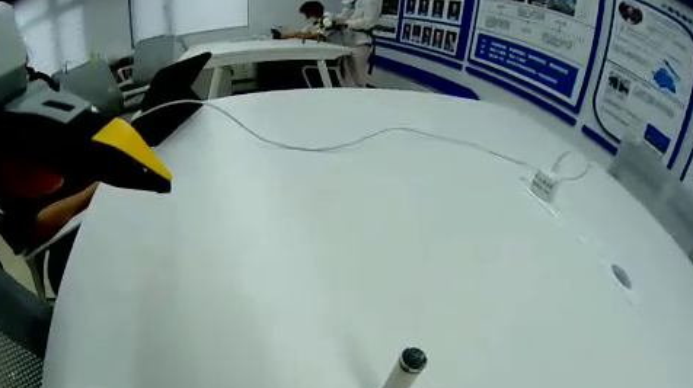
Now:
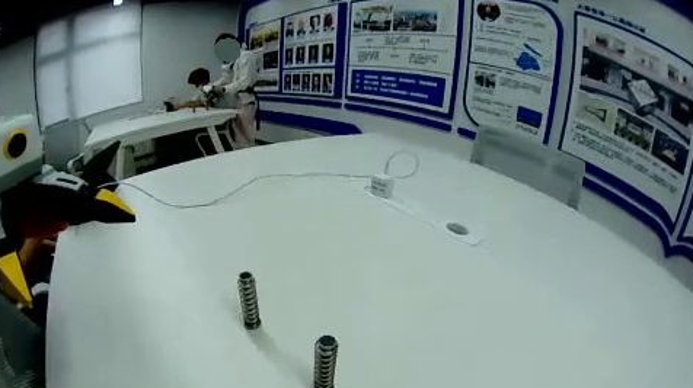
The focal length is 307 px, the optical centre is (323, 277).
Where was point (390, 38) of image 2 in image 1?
[524, 10]
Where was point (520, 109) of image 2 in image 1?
[649, 127]
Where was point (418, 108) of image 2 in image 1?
[544, 91]
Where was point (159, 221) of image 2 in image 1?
[249, 159]
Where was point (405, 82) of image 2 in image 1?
[534, 60]
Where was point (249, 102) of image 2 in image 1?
[365, 43]
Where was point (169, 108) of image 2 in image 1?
[276, 36]
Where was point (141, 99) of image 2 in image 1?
[247, 24]
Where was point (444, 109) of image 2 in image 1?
[572, 101]
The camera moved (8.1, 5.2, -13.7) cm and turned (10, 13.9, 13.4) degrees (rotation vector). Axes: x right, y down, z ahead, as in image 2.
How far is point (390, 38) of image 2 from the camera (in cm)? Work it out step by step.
In image 1: (524, 10)
Lens distortion: too large to triangulate
Depth by eye ≈ 195.0 cm
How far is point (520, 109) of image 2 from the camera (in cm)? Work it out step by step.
In image 1: (649, 127)
Lens distortion: too large to triangulate
Depth by eye ≈ 150.3 cm
